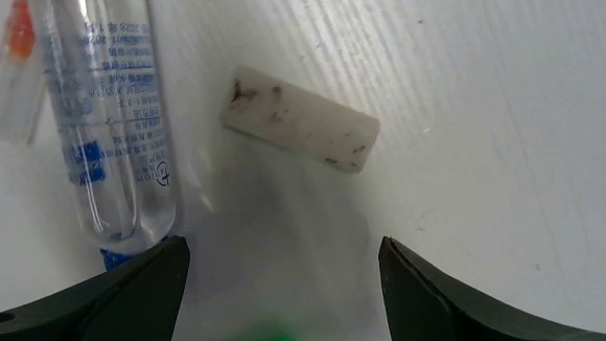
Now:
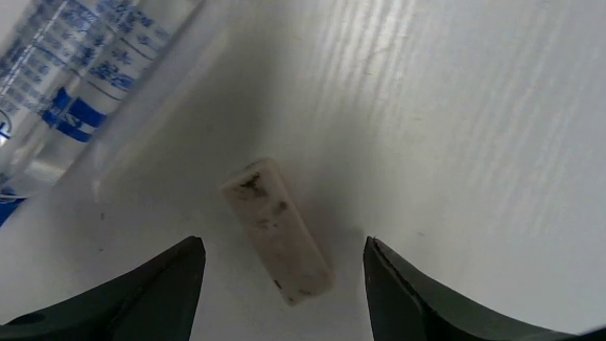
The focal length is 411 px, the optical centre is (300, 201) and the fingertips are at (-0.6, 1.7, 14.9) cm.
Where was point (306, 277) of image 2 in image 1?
[349, 135]
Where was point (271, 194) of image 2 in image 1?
[258, 89]
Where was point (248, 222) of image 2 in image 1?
[262, 127]
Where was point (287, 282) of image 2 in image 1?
[338, 152]
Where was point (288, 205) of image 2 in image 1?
[281, 86]
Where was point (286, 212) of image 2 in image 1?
[285, 93]
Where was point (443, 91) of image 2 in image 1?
out of view
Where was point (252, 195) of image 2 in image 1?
[247, 101]
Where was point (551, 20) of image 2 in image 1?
out of view
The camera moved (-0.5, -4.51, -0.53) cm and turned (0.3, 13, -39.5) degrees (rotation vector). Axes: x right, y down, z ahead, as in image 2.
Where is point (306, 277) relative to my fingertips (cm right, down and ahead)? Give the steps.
In image 1: (349, 135)
Lens distortion: small
Without the rotation = (349, 135) rotated by (-0.3, -13, 39.5) degrees = (292, 153)
Parallax in y = 153 - 277 = -124 px
Pixels from centre = 153 - 201 = -48 px
Depth = (focal length · move down - pixels from centre · move ahead) / parallax = (411 · (-4.51) - (-48) · (-0.53)) / (-124) = (-1853.61 - 25.44) / (-124) = -1879.05 / (-124) = 15.2 cm
Right of the camera = (x - centre x) · depth / focal length = (306 - 300) · 15.2 / 411 = 0.2 cm
Down from the camera = (y - centre y) · depth / focal length = (277 - 201) · 15.2 / 411 = 2.8 cm
From the fingertips = (right, down, depth) - fingertips = (0.2, 2.8, 15.2) - (-0.6, 1.7, 14.9) = (0.8, 1.1, 0.3) cm
Between the fingers? yes
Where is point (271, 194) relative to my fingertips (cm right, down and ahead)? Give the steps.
In image 1: (258, 89)
Lens distortion: small
Without the rotation = (258, 89) rotated by (-0.3, -13, 39.5) degrees = (252, 56)
Parallax in y = 56 - 194 = -138 px
Pixels from centre = 56 - 201 = -145 px
Depth = (focal length · move down - pixels from centre · move ahead) / parallax = (411 · (-4.51) - (-145) · (-0.53)) / (-138) = (-1853.61 - 76.85) / (-138) = -1930.46 / (-138) = 14.0 cm
Right of the camera = (x - centre x) · depth / focal length = (271 - 300) · 14.0 / 411 = -1.0 cm
Down from the camera = (y - centre y) · depth / focal length = (194 - 201) · 14.0 / 411 = -0.2 cm
From the fingertips = (right, down, depth) - fingertips = (-1.0, -0.2, 14.0) - (-0.6, 1.7, 14.9) = (-0.4, -1.9, -0.9) cm
Between the fingers? no
